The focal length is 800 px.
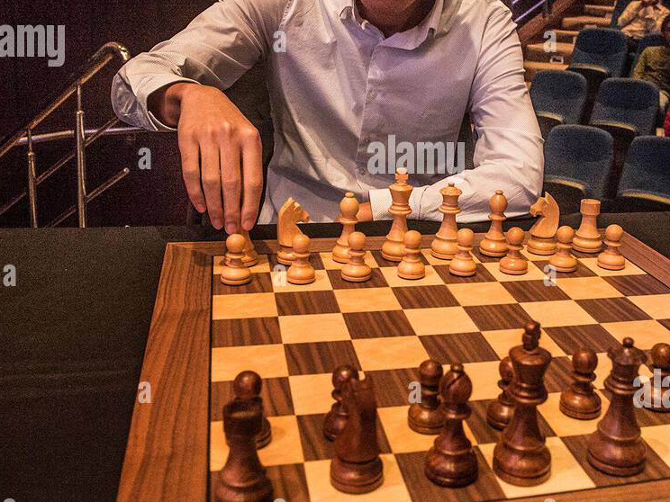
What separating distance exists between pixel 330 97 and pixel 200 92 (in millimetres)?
563

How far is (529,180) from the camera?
5.64 ft

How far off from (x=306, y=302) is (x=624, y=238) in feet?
2.45

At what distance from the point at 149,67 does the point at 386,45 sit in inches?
22.4

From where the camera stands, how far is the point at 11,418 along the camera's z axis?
0.99 meters

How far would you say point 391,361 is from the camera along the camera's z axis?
109 centimetres

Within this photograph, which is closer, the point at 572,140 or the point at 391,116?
the point at 391,116

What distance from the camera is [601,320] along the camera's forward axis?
122 centimetres

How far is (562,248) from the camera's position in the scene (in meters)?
1.51

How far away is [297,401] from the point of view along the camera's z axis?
3.22 feet

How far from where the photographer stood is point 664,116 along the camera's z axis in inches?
191

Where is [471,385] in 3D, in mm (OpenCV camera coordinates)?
(148, 145, 864)

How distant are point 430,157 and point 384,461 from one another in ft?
4.04

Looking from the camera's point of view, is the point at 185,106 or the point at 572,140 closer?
the point at 185,106

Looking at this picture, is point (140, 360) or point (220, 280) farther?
point (220, 280)

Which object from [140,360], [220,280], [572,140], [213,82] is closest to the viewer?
[140,360]

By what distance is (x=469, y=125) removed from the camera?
6.67 feet

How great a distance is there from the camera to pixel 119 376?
1.07 m

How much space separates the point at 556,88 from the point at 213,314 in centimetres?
441

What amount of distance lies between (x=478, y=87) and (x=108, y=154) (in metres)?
4.01

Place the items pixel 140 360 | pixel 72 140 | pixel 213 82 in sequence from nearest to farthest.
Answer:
1. pixel 140 360
2. pixel 213 82
3. pixel 72 140

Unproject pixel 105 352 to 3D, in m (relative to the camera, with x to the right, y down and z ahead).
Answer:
(-0.31, 0.14, 1.15)

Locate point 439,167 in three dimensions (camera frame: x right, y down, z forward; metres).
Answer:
(0.26, -0.21, 2.01)
